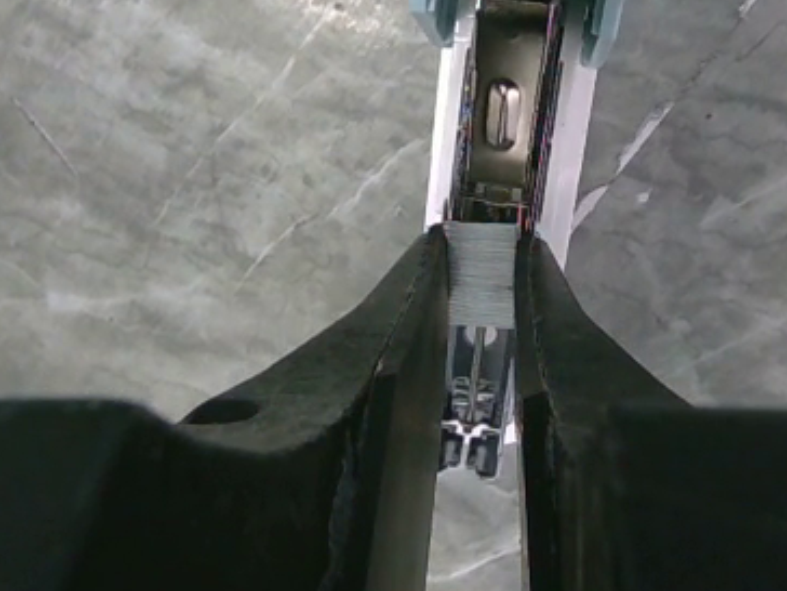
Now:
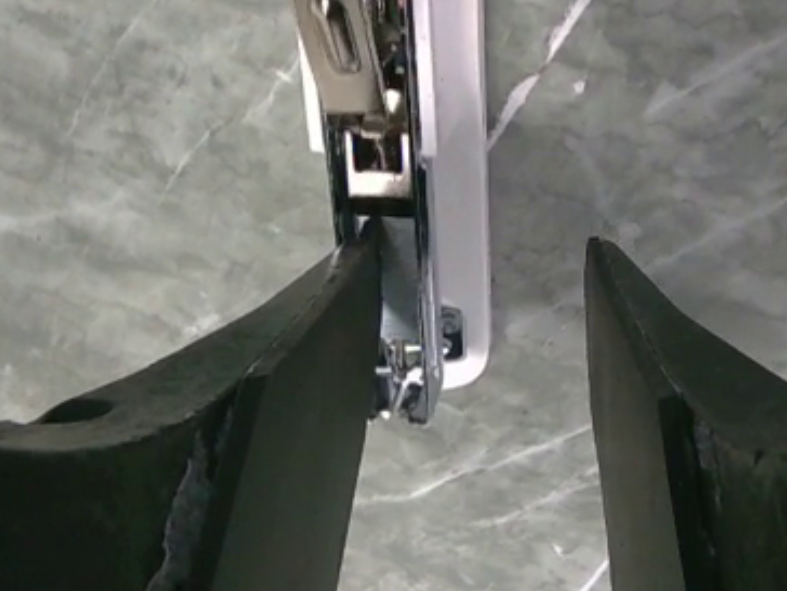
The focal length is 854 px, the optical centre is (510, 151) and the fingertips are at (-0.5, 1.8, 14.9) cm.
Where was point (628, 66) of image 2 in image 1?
[688, 180]
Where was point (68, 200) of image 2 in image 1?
[145, 284]
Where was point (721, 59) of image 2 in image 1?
[771, 178]
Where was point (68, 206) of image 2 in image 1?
[145, 290]
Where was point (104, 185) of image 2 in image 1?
[185, 271]
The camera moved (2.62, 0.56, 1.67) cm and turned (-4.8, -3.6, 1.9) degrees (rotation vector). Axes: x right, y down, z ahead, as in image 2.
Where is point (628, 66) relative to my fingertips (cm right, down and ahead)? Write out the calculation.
Same point in image 1: (688, 180)
Lens distortion: small
Corrected for the turn = (688, 180) rotated by (4.8, 3.6, -1.9) degrees = (745, 101)
Shift in x = 745 − 628 = 117 px
Pixels from centre = 745 − 510 = 235 px
Depth = (focal length × move right − pixels from centre × move ahead) ÷ shift = (854 × 2.62 − 235 × 1.67) ÷ 117 = (2237.48 − 392.45) ÷ 117 = 1845.03 ÷ 117 = 15.8 cm
Right of the camera = (x − centre x) × depth ÷ focal length = (628 − 510) × 15.8 ÷ 854 = 2.2 cm
Down from the camera = (y − centre y) × depth ÷ focal length = (66 − 151) × 15.8 ÷ 854 = -1.6 cm
Offset = (right, down, depth) − fingertips = (2.2, -1.6, 15.8) − (-0.5, 1.8, 14.9) = (2.7, -3.4, 0.9) cm
Between the fingers? no
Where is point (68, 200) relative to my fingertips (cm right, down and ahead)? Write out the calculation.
Same point in image 1: (145, 284)
Lens distortion: small
Corrected for the turn = (145, 284) rotated by (4.8, 3.6, -1.9) degrees = (213, 220)
Shift in x = 213 − 68 = 145 px
Pixels from centre = 213 − 510 = -297 px
Depth = (focal length × move right − pixels from centre × move ahead) ÷ shift = (854 × 2.62 − (-297) × 1.67) ÷ 145 = (2237.48 − (-495.99)) ÷ 145 = 2733.47 ÷ 145 = 18.9 cm
Right of the camera = (x − centre x) × depth ÷ focal length = (68 − 510) × 18.9 ÷ 854 = -9.8 cm
Down from the camera = (y − centre y) × depth ÷ focal length = (200 − 151) × 18.9 ÷ 854 = 1.1 cm
Offset = (right, down, depth) − fingertips = (-9.8, 1.1, 18.9) − (-0.5, 1.8, 14.9) = (-9.3, -0.7, 4.0) cm
Between the fingers? no
